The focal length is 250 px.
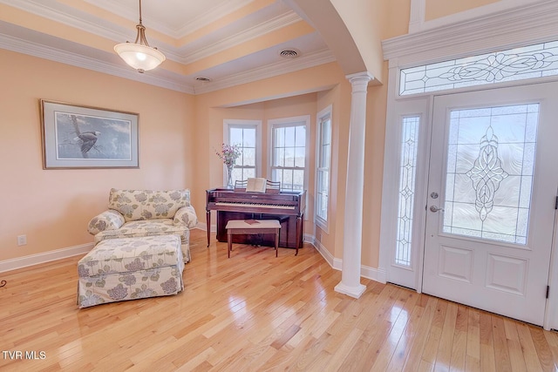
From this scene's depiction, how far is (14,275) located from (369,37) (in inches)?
183

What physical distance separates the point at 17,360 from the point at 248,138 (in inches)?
152

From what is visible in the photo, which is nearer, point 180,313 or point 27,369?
point 27,369

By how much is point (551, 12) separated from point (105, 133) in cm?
499

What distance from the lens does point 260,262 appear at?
3.34m

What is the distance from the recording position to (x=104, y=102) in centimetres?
364

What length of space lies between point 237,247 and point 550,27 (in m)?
4.06

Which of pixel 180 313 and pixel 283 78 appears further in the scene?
pixel 283 78

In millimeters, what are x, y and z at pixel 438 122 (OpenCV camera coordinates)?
(1557, -623, 2428)

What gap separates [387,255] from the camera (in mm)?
2787

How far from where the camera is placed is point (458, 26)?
2219 millimetres

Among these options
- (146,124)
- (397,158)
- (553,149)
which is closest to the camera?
(553,149)

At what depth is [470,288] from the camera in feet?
7.67

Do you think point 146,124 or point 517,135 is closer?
point 517,135

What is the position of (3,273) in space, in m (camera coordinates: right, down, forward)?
(-3.25, 1.04, 2.92)

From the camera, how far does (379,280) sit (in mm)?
2818

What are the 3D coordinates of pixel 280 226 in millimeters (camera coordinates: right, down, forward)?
(19, 578, 3574)

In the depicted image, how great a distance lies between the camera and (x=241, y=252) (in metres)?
3.72

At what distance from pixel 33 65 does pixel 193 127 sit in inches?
89.1

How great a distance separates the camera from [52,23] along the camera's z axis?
2.79 meters

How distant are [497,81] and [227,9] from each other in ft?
9.58

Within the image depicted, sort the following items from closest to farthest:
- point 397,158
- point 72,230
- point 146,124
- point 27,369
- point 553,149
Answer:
1. point 27,369
2. point 553,149
3. point 397,158
4. point 72,230
5. point 146,124

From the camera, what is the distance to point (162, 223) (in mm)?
3432
